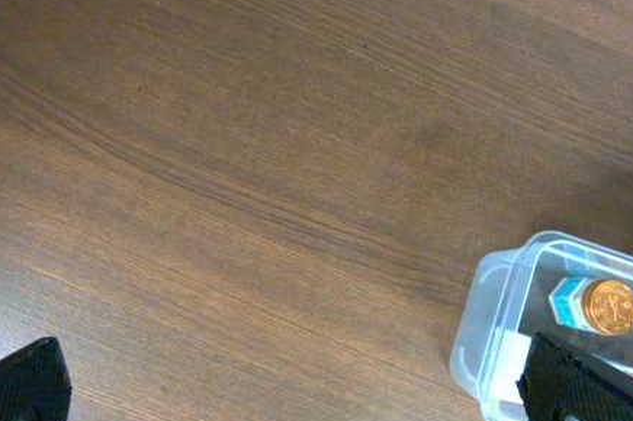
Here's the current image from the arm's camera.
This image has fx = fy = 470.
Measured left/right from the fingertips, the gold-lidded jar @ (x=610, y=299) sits 225 millimeters to the right.
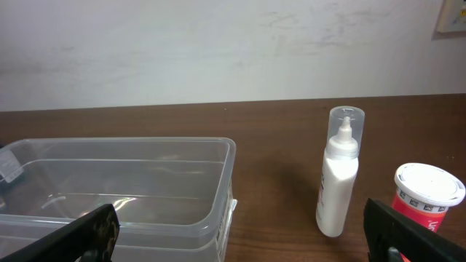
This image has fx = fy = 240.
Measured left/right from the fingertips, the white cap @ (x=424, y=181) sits 154 millimeters to the right.
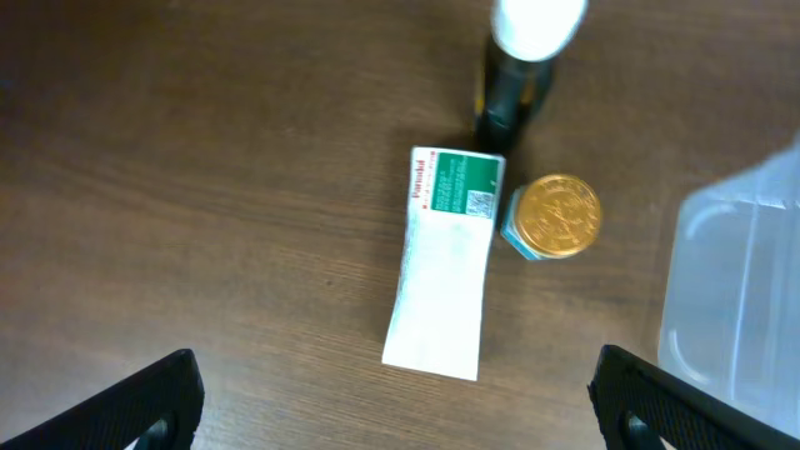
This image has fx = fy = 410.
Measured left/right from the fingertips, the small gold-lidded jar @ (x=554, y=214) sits 74 millimeters to the right.
